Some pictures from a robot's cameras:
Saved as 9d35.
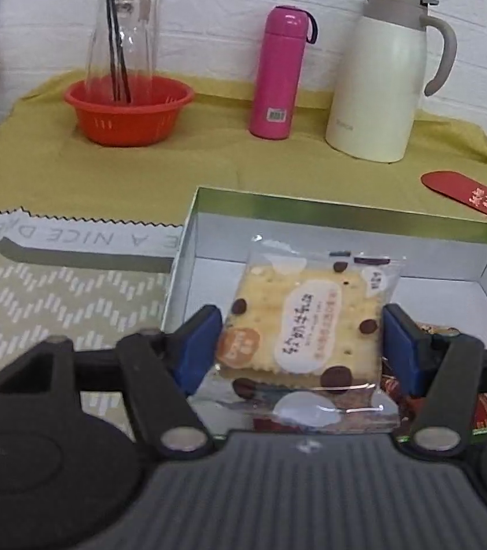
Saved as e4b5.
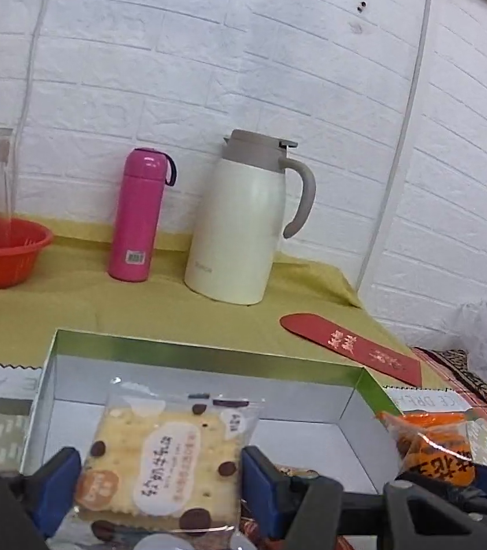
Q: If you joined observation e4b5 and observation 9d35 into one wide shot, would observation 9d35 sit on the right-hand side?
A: no
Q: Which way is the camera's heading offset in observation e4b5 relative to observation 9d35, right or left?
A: right
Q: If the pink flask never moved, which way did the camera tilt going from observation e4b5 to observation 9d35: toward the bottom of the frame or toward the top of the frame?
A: toward the bottom of the frame
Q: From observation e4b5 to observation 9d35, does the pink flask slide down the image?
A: no
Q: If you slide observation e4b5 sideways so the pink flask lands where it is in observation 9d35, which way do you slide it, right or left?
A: right
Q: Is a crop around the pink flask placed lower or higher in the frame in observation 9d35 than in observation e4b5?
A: higher
